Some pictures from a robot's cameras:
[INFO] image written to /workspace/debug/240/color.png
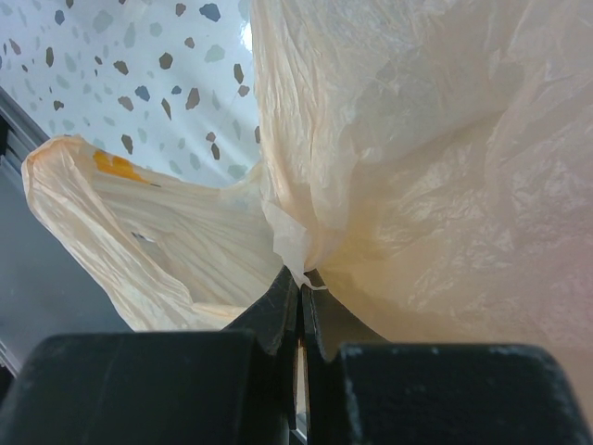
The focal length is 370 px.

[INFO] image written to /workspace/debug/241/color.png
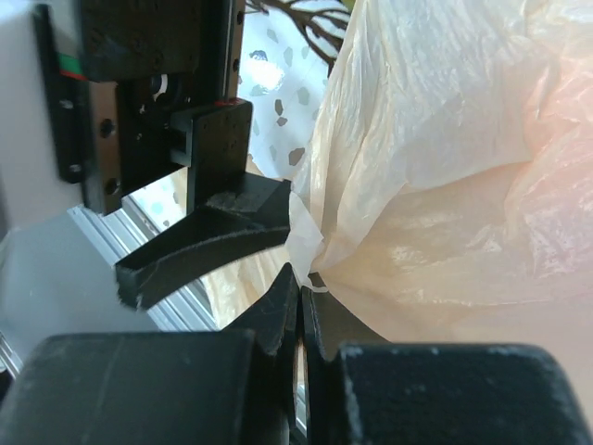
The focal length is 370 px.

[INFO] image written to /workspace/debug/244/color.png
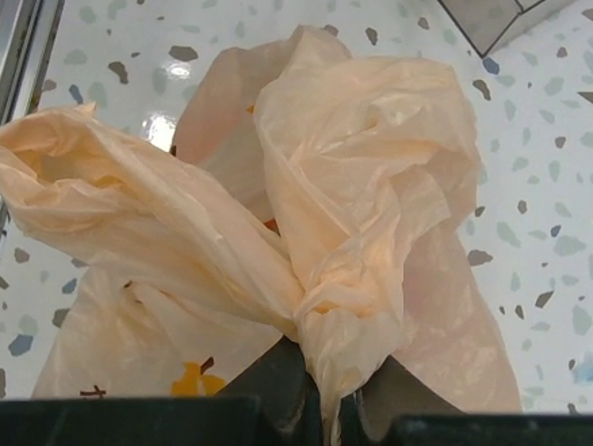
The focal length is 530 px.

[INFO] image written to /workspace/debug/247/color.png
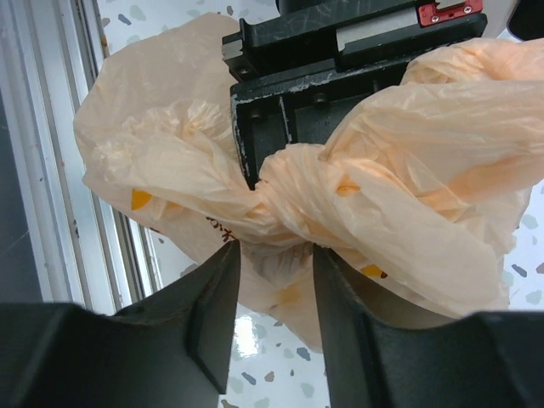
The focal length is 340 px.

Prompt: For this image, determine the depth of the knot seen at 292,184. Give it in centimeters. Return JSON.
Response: {"result_cm": 11.2}

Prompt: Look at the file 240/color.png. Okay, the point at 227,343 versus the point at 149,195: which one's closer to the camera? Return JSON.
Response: {"result": "point at 227,343"}

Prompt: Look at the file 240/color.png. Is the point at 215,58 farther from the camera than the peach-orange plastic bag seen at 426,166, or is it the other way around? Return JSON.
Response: {"result": "point at 215,58"}

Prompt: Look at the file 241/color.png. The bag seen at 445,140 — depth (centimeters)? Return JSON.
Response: {"result_cm": 21.2}

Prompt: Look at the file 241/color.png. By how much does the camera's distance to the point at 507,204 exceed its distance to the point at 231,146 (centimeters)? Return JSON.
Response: {"result_cm": 5.7}

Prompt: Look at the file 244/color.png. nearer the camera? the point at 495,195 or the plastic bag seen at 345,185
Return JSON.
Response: {"result": "plastic bag seen at 345,185"}

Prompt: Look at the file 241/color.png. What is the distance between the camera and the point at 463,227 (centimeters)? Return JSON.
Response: {"result_cm": 24.3}

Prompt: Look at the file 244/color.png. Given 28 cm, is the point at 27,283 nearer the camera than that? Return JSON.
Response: {"result": false}

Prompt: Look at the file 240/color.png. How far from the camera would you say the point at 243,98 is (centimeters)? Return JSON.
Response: {"result_cm": 27.6}

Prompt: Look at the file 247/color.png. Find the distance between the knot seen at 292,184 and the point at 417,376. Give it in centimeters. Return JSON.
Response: {"result_cm": 7.5}

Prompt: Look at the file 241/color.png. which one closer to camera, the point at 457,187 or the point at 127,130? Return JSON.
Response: {"result": "point at 127,130"}

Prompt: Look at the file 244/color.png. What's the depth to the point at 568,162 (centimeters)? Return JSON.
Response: {"result_cm": 40.9}

